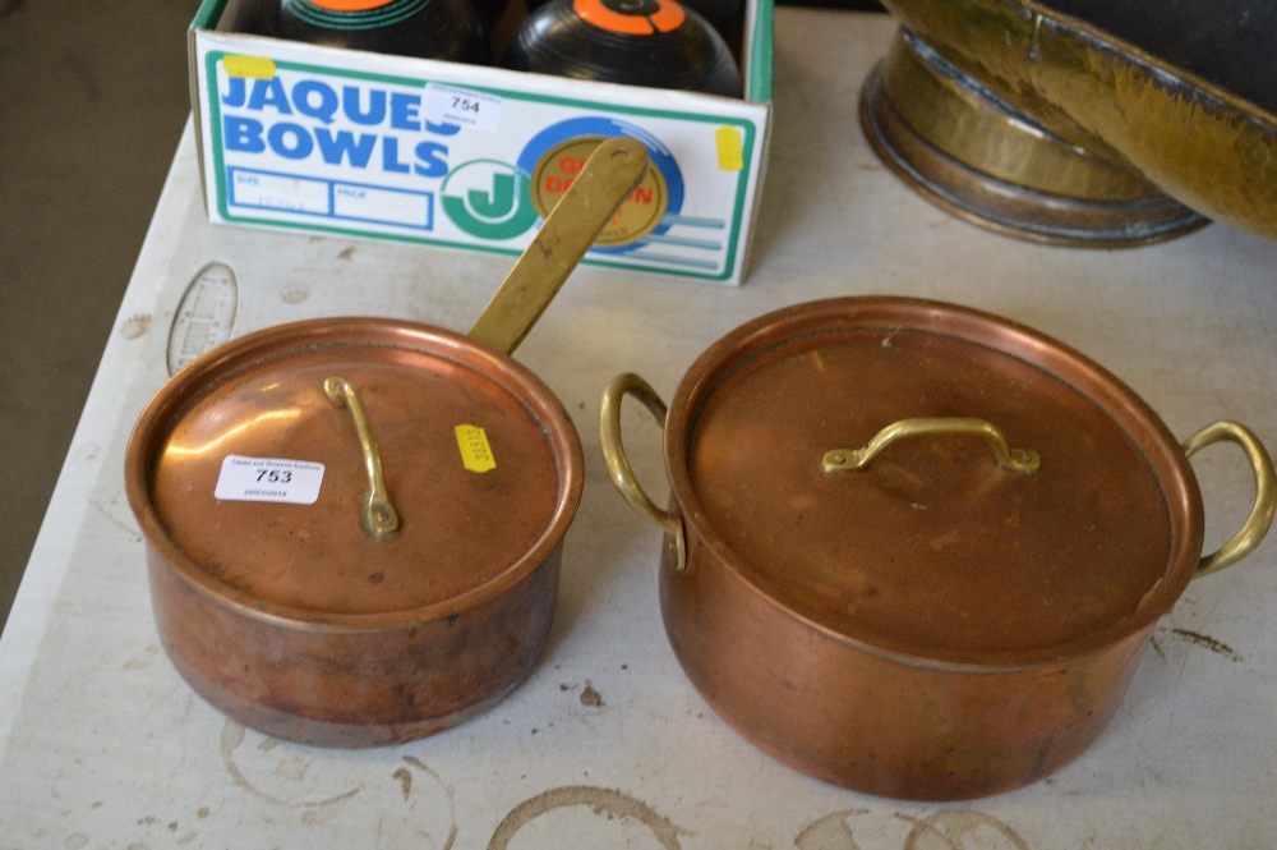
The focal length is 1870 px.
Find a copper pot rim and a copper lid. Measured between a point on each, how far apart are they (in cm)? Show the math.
Copper pot rim: pixel (1022, 349), depth ~ 92.2 cm
Copper lid: pixel (931, 490), depth ~ 83.8 cm
Offset in the image plane ~ 8.8 cm
Depth offset = 92.2 - 83.8 = 8.4 cm
Distance = sqrt(offset in the image plane**2 + depth offset**2) = sqrt(8.8**2 + 8.4**2) = 12.2 cm
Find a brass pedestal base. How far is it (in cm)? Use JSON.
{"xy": [1004, 161], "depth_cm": 116.2}
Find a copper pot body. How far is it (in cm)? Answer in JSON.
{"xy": [883, 695], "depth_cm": 80.1}
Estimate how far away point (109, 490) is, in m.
0.958
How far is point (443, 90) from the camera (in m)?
1.046
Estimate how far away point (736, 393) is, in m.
0.887
